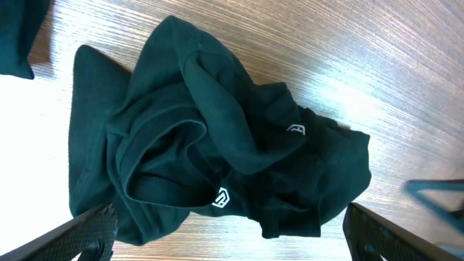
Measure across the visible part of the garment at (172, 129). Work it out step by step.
Physical size ≈ 28.4 cm
Opposite edges: (69, 134), (335, 122)
Size in the image = √((335 − 69)² + (134 − 122)²) = 266 px
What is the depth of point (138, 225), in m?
0.199
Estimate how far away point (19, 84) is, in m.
0.183
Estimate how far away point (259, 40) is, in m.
0.233
